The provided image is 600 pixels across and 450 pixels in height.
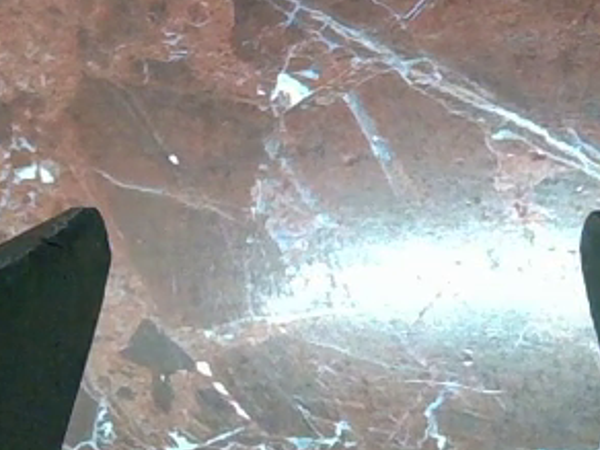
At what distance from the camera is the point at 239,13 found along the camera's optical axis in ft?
0.727

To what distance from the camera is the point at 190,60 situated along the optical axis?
237 millimetres

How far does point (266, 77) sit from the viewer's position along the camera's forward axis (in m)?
0.228

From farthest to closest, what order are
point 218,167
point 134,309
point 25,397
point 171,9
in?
point 134,309
point 218,167
point 171,9
point 25,397

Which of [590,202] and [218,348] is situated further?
[218,348]

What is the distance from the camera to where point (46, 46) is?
258mm

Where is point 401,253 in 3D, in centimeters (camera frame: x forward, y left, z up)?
(23.8, -3.0, -0.8)

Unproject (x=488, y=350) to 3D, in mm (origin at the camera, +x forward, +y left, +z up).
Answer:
(242, -56, -37)

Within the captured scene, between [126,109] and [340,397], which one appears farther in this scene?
[340,397]

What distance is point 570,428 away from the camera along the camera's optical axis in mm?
243

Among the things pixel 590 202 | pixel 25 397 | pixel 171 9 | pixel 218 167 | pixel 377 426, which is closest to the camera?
pixel 25 397

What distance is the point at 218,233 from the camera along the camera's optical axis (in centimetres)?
26.6

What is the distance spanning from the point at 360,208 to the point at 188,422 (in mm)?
130

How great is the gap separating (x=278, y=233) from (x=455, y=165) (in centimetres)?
6.5

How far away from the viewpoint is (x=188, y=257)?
0.277m

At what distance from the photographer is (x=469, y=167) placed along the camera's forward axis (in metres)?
0.214

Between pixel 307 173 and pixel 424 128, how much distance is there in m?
0.041

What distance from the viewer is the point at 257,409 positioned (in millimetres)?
299

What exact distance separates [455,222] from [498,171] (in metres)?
0.021

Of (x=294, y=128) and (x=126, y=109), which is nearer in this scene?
(x=294, y=128)

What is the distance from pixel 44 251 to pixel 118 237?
164 millimetres

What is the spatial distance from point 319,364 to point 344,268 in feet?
0.138

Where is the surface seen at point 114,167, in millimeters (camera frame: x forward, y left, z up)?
(271, 61, 20)
